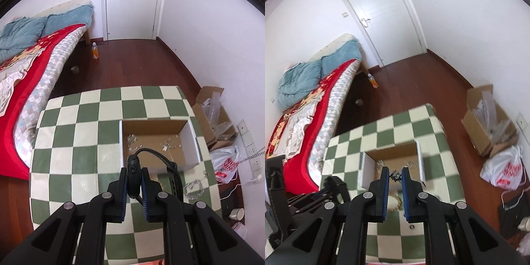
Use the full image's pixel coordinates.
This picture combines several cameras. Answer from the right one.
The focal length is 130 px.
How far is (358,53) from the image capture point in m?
1.623

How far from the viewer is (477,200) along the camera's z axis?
0.572m

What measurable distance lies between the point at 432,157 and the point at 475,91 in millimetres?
607

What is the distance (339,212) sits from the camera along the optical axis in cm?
6.1

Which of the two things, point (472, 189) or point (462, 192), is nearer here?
point (462, 192)

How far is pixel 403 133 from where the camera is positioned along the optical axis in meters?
0.492

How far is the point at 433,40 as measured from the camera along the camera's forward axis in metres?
1.466

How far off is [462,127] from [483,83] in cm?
42.7

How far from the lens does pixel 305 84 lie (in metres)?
1.442

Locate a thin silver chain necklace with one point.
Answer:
(395, 176)

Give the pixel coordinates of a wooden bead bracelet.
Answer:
[395, 200]

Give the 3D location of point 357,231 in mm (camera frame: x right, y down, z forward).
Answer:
(-19, 47, 45)

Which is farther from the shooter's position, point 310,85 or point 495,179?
point 310,85

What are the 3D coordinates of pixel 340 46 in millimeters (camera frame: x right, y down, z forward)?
(-936, -1456, 1590)

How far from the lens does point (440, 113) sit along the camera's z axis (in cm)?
107.2

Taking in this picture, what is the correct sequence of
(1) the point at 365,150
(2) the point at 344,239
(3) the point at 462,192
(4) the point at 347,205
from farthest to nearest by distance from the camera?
(1) the point at 365,150, (3) the point at 462,192, (4) the point at 347,205, (2) the point at 344,239

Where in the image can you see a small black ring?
[412, 226]

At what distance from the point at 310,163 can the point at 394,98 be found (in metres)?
1.118

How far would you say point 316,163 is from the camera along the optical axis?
566 mm

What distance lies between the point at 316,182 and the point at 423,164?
56.9cm
